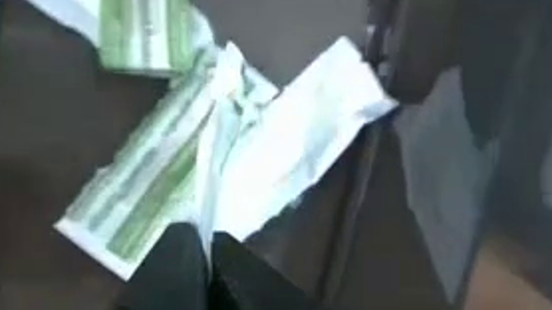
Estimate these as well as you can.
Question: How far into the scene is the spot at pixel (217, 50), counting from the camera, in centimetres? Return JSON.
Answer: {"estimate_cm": 15.9}

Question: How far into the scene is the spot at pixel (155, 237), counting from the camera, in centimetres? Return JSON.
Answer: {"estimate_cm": 15.5}

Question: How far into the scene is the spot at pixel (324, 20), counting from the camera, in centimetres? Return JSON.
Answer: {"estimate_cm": 16.7}

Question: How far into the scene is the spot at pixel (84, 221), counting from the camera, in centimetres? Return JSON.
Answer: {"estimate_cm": 15.2}

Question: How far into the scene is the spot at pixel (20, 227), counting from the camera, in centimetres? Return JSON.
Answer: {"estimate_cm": 15.8}

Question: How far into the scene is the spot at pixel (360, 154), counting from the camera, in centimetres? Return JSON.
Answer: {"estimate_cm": 17.0}

